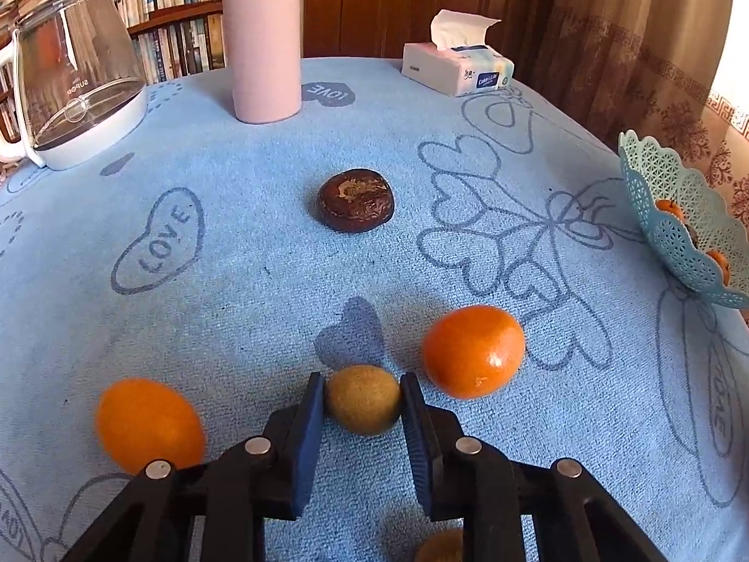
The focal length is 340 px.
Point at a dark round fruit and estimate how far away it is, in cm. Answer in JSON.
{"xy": [357, 201], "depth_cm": 16.8}
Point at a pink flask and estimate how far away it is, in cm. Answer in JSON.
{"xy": [261, 35], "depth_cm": 19.3}
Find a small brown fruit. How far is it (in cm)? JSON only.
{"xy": [364, 400], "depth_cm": 10.7}
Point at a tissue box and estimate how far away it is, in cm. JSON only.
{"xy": [456, 70], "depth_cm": 29.9}
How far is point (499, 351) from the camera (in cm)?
11.3
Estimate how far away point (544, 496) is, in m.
0.06
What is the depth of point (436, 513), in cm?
6.3
